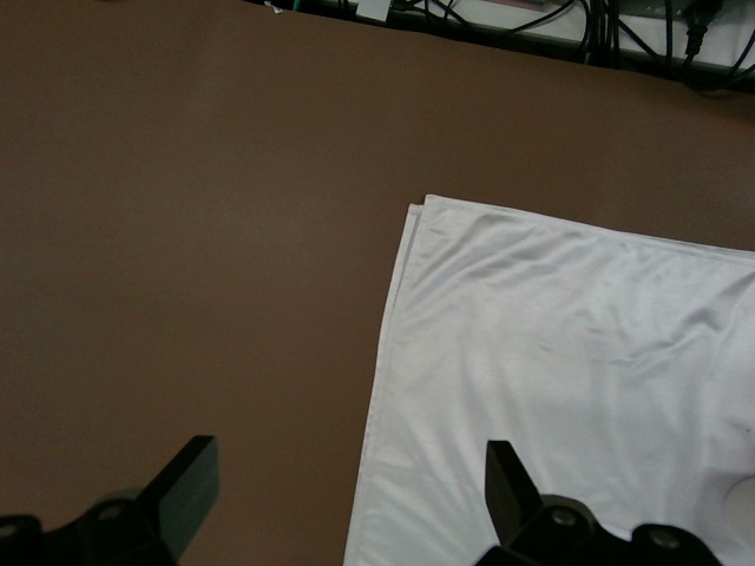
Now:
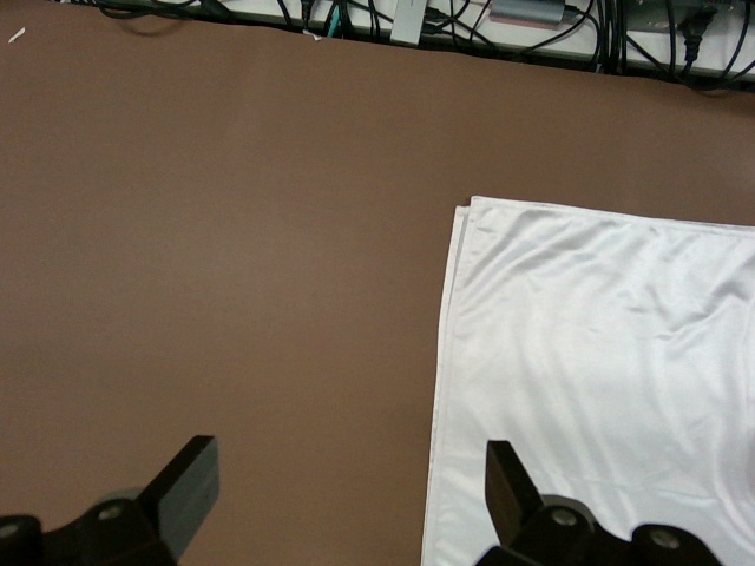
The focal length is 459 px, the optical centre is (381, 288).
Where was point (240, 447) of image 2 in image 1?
[175, 430]
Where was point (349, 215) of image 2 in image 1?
[298, 205]
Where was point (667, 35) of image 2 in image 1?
[665, 24]
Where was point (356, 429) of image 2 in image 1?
[289, 425]
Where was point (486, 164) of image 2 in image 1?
[447, 160]
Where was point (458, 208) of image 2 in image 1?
[411, 205]
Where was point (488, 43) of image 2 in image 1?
[464, 23]
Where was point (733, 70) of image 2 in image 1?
[742, 66]
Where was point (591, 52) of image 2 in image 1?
[579, 38]
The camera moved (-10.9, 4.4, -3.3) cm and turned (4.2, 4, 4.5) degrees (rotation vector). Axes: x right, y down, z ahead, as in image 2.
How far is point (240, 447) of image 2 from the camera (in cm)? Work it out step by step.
In image 1: (175, 430)
Lens distortion: small
With the camera's turn undone = (175, 430) rotated by (-4.2, -4, -4.5) degrees = (143, 492)
Parallax in x = 143 − 240 = -97 px
Pixels from centre = 143 − 381 = -238 px
Depth = (focal length × move right − pixels from centre × move ahead) / parallax = (459 × (-10.9) − (-238) × (-3.3)) / (-97) = (-5003.1 − 785.4) / (-97) = -5788.5 / (-97) = 59.7 cm
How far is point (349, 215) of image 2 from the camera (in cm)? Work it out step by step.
In image 1: (298, 205)
Lens distortion: small
With the camera's turn undone = (298, 205) rotated by (-4.2, -4, -4.5) degrees = (260, 246)
Parallax in x = 260 − 349 = -89 px
Pixels from centre = 260 − 381 = -121 px
Depth = (focal length × move right − pixels from centre × move ahead) / parallax = (459 × (-10.9) − (-121) × (-3.3)) / (-89) = (-5003.1 − 399.3) / (-89) = -5402.4 / (-89) = 60.7 cm
